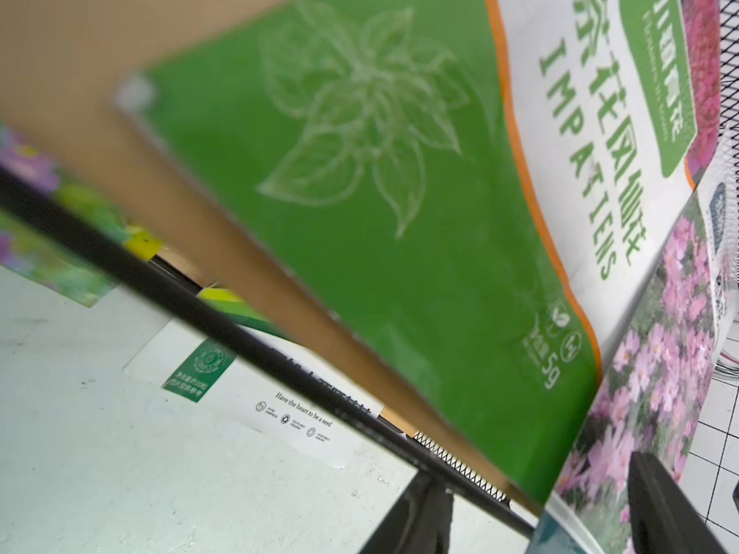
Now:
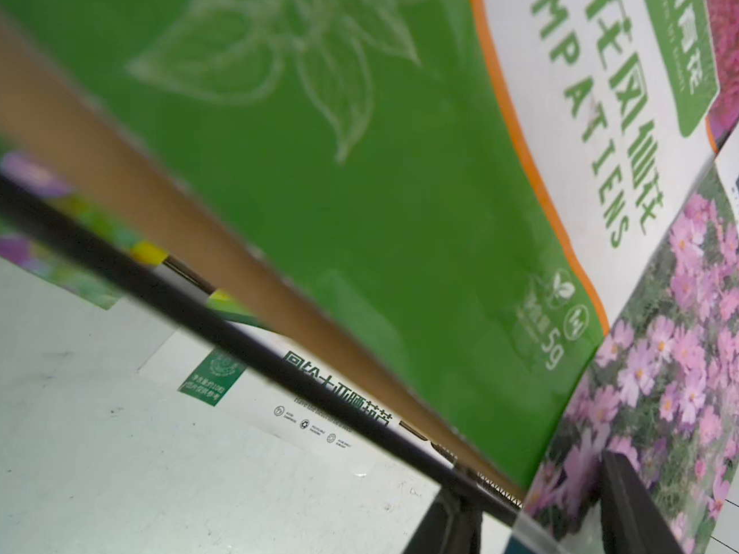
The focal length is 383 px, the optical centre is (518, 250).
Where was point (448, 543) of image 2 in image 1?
on the gripper
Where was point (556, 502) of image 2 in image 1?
moved
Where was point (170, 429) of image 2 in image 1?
[142, 405]
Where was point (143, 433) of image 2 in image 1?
[114, 407]
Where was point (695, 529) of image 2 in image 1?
hidden
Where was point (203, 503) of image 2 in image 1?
[170, 481]
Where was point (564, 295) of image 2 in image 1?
moved
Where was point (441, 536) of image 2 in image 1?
on the gripper
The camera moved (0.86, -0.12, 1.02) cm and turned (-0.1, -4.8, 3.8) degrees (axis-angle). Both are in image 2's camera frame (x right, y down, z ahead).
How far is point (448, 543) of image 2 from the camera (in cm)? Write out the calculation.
Match in image 1: it moves with the camera, so can't triangulate
Estimated depth: about 6.6 cm
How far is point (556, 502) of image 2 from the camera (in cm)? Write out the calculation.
Match in image 1: it moved, so can't triangulate
Estimated depth: about 7.3 cm
